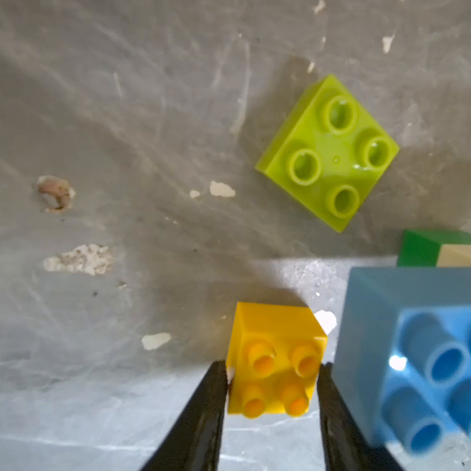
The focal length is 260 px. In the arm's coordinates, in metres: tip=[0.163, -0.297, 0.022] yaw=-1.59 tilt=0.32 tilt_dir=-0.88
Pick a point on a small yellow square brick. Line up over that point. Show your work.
Small yellow square brick: pixel (276, 326)
Where the gripper would land: (268, 379)
Error right in the image ≈ 0.004 m
Error up in the image ≈ 0.019 m
Image right, in the arm's axes = (cos(yaw), sin(yaw)) = (cos(-1.59), sin(-1.59)) = (-0.019, -1.000)
Image up, in the arm's axes = (-sin(yaw), cos(yaw)) = (1.000, -0.019)
Move = error right × image right + error up × image up = 0.004 × (-0.019, -1.000) + 0.019 × (1.000, -0.019) = (0.019, -0.004) m
Goal = tip + move = (0.163, -0.297) + (0.019, -0.004) = (0.182, -0.301) m
Distance to move = √(0.019² + (-0.004)²) = 0.019 m
Lined up before moving (within 0.02 m)? 0.019 < 0.02, so yes
